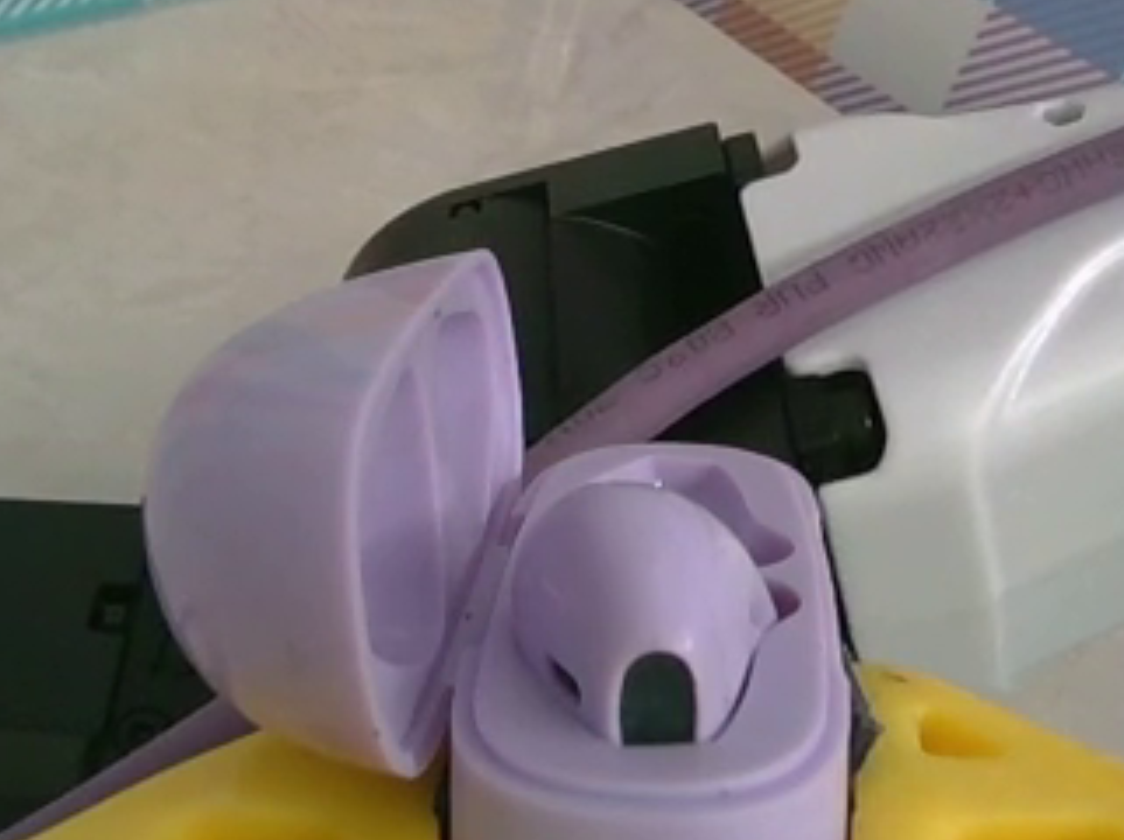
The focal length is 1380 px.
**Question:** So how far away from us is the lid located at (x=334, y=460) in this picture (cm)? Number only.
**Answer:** 6.2

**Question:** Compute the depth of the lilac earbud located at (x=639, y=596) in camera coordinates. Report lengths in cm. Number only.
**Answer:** 6.4

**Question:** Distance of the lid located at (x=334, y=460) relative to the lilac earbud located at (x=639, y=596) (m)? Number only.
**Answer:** 0.016

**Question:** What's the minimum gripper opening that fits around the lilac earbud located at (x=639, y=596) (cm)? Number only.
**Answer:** 1.3

